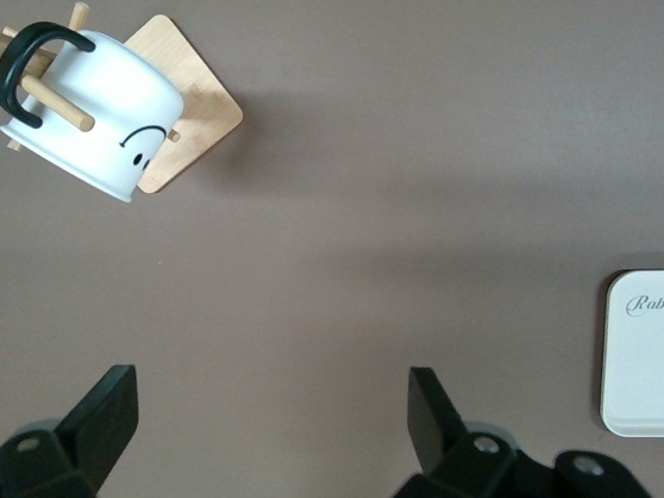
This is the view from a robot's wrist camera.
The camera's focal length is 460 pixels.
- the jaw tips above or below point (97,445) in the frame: above
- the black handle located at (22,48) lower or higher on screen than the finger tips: higher
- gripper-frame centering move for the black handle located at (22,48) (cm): 14.6 left, 14.7 up
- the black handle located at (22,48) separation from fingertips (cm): 23.1
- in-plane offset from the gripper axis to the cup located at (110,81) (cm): 11.1 left, 13.6 up
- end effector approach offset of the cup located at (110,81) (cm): 13.6
